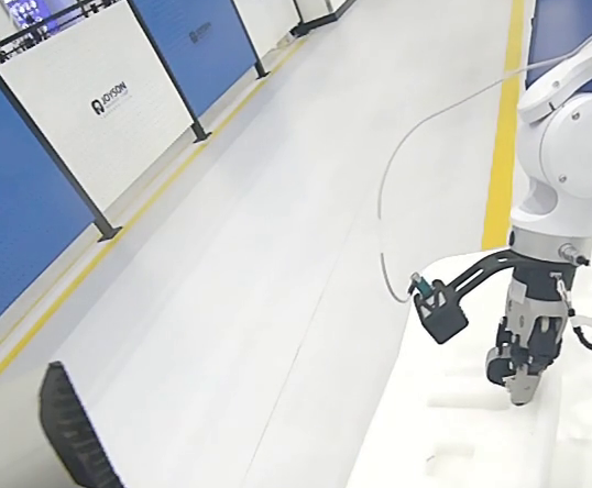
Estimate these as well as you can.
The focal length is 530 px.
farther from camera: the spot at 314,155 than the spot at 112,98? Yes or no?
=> No.
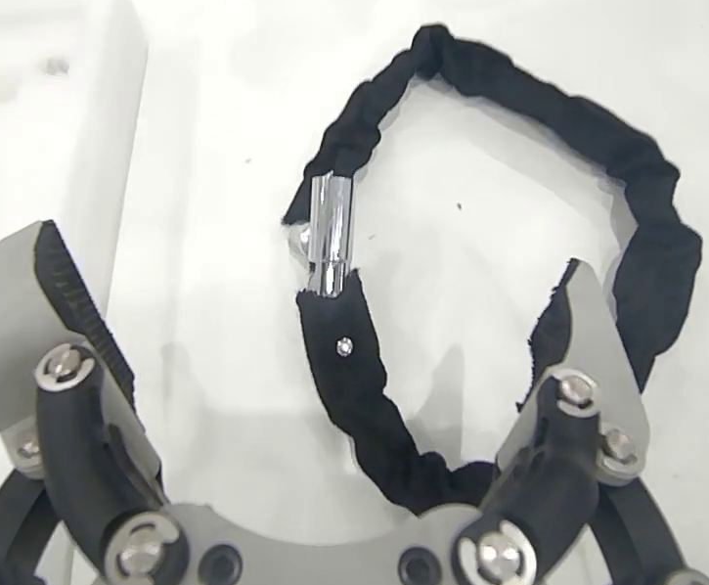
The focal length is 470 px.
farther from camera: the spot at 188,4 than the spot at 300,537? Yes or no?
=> Yes.
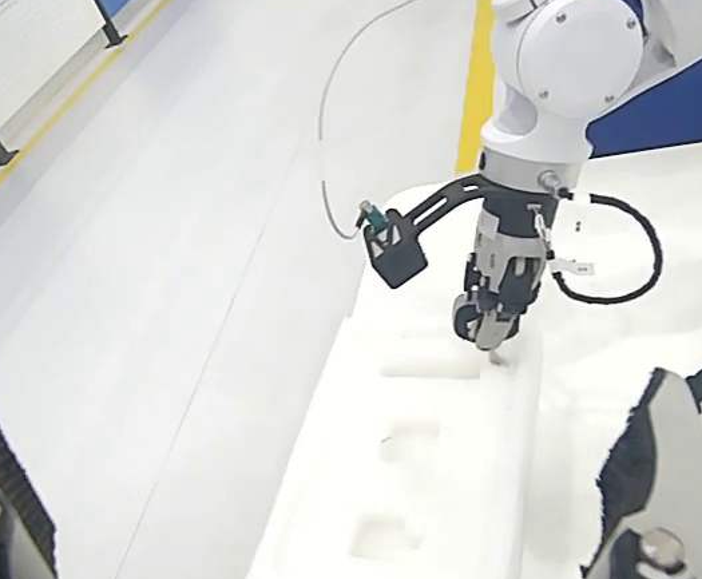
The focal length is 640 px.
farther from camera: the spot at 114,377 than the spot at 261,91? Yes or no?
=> No.
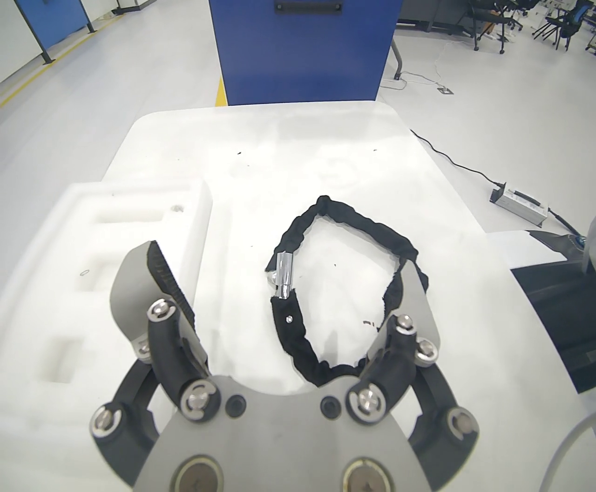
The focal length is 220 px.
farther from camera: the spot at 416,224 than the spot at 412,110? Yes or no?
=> No.
